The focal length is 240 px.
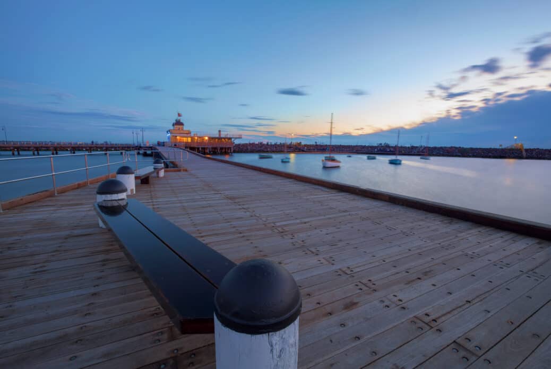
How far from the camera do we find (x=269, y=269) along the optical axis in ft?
3.31

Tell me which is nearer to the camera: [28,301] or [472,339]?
[472,339]

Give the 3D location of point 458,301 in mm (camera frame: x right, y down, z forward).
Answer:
(1659, 1064, 2215)

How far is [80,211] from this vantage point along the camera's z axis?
475 centimetres

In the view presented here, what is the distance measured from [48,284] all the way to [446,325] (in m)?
3.60

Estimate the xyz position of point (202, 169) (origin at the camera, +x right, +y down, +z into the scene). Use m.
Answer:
(-3.78, -0.80, 12.65)

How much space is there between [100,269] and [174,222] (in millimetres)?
1579

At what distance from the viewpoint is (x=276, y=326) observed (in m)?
0.92

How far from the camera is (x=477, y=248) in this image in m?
3.34

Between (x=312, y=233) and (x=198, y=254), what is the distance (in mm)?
2213

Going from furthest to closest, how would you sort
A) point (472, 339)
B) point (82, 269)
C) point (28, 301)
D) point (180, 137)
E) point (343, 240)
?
1. point (180, 137)
2. point (343, 240)
3. point (82, 269)
4. point (28, 301)
5. point (472, 339)

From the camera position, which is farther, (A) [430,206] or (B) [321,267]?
(A) [430,206]

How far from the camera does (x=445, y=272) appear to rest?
8.87 feet

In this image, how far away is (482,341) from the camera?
1.78 metres

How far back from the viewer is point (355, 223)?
429cm

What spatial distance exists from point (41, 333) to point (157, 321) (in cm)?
80

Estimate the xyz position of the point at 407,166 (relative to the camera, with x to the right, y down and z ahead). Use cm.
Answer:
(3907, -535, 7231)

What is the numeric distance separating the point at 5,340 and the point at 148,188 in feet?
19.3

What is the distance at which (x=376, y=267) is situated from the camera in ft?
9.18

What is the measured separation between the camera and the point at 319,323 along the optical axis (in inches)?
76.0

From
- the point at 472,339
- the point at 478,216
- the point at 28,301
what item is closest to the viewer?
the point at 472,339

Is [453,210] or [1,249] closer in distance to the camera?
[1,249]

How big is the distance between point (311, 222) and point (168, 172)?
8749 mm
